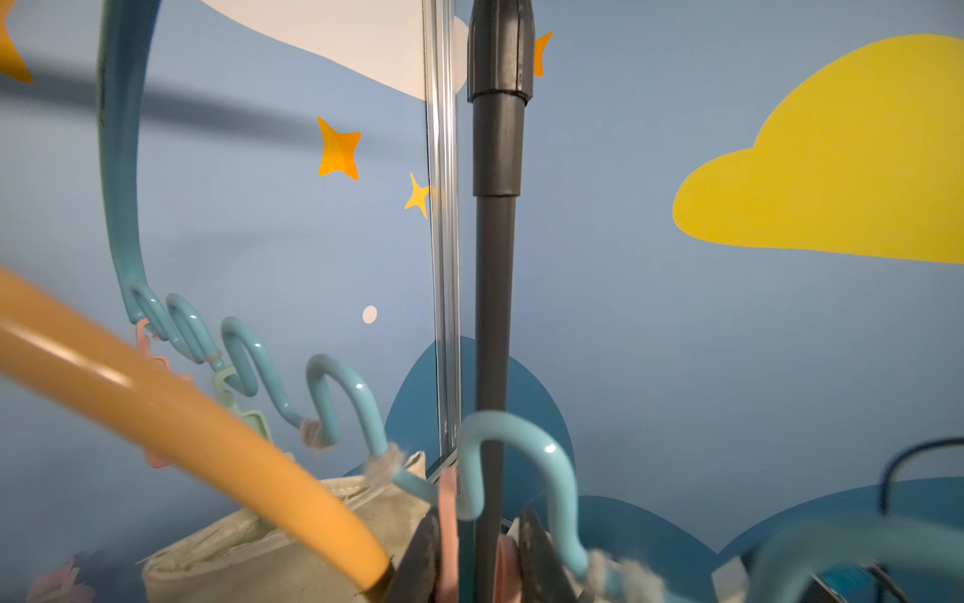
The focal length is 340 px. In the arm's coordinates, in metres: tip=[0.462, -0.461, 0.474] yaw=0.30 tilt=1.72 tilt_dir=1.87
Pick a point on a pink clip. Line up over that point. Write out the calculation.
Pink clip: pixel (448, 521)
Where the gripper would land: (475, 518)
Error right in the image ≈ -0.007 m
Error up in the image ≈ -0.009 m
Image right, in the arm's axes = (cos(yaw), sin(yaw)) = (cos(0.30), sin(0.30)) = (0.955, 0.296)
Image up, in the arm's axes = (-sin(yaw), cos(yaw)) = (-0.296, 0.955)
Move = error right · image right + error up · image up = -0.007 · (0.955, 0.296) + (-0.009) · (-0.296, 0.955) = (-0.004, -0.011) m
New position = tip + move = (0.462, -0.461) + (-0.004, -0.011) = (0.458, -0.472) m
Length of the move = √((-0.004)² + (-0.011)²) = 0.012 m
Lined up to begin with (within 0.02 m)? 0.012 < 0.02, so yes
